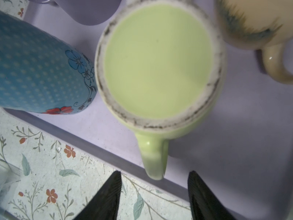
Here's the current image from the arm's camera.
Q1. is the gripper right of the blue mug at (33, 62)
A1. yes

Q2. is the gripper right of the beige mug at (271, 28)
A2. no

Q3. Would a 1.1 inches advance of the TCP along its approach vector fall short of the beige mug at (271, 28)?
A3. yes

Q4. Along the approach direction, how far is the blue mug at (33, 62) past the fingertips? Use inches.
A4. 1.5 inches

